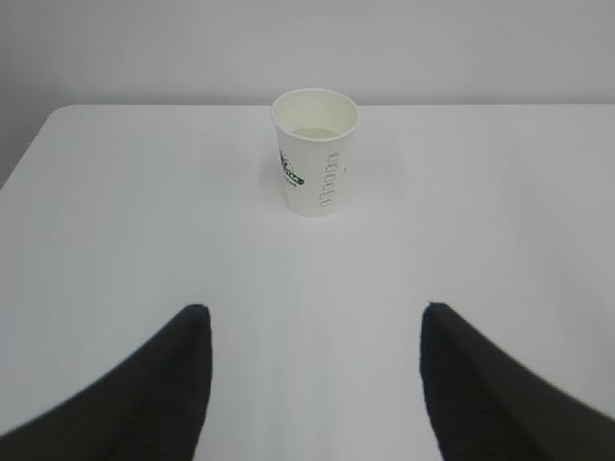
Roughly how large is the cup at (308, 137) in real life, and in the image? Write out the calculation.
Actual size ~ 12.9 cm
Opposite edges: (292, 209), (320, 89)
Size in pixels = sqrt((320 - 292)**2 + (209 - 89)**2) = 123 px
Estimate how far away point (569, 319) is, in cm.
42.3
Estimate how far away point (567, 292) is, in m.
0.445
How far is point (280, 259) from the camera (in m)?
0.471
